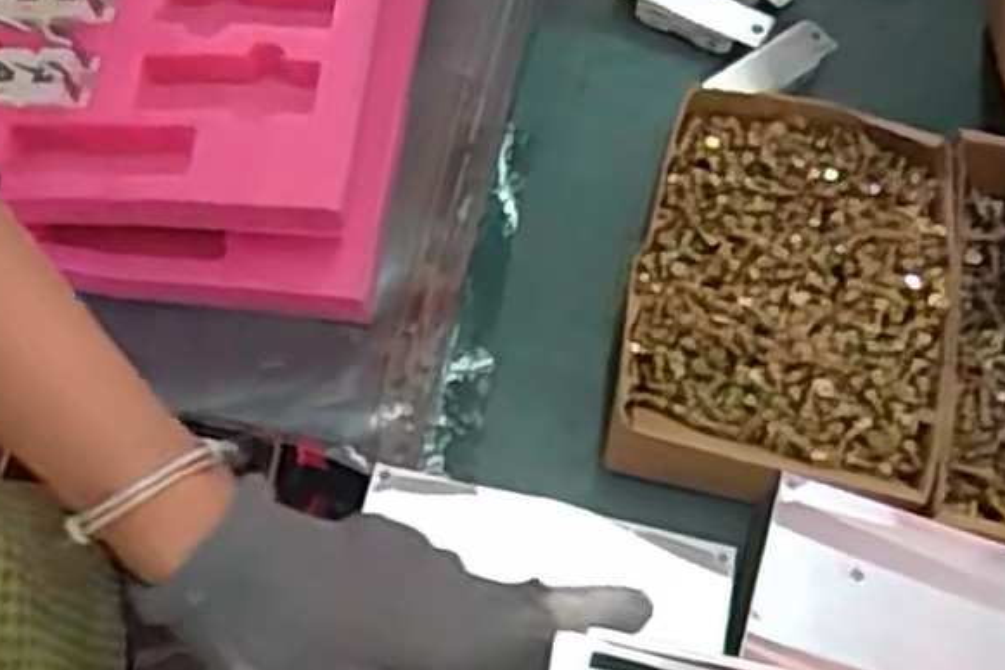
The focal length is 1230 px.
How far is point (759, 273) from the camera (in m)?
0.594
